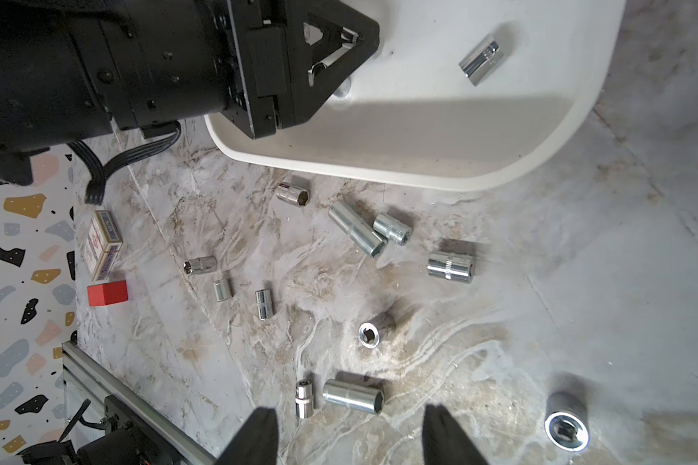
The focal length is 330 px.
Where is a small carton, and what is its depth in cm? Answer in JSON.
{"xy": [105, 243], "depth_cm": 46.3}
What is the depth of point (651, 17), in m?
0.157
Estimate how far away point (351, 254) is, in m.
0.259
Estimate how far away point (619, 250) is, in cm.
16.8
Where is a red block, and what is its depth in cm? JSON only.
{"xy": [105, 293], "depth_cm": 45.8}
